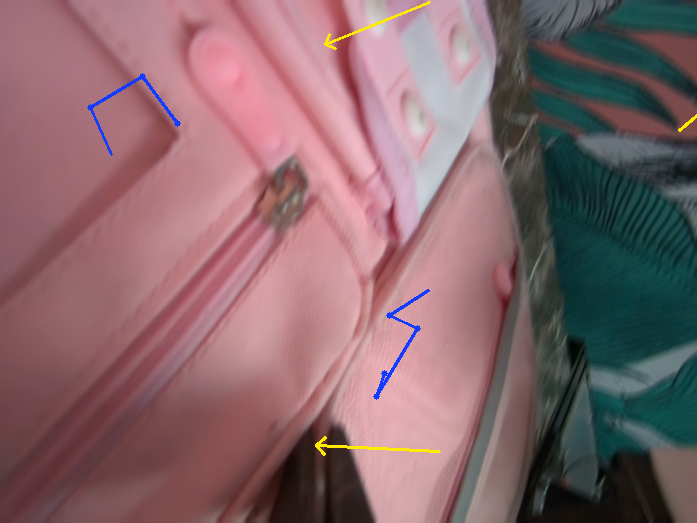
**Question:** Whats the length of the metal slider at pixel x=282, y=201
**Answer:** 0.016 m.

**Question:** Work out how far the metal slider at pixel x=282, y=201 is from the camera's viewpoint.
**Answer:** 0.080 m.

